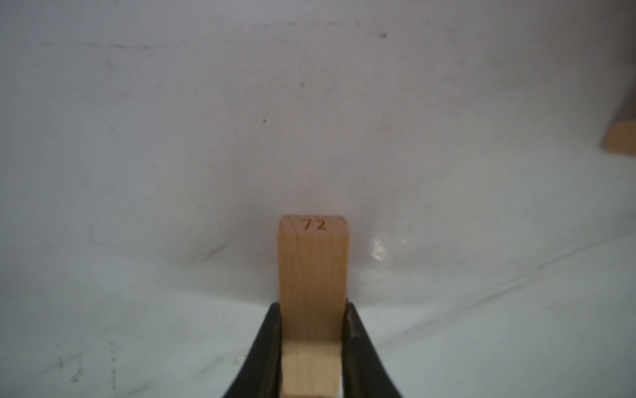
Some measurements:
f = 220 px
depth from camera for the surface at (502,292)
94 millimetres.

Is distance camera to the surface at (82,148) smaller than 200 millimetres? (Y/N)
Y.

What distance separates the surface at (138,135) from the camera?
78 millimetres.

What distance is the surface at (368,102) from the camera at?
73 millimetres.

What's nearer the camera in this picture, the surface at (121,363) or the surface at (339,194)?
The surface at (339,194).

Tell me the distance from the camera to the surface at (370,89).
72 millimetres.

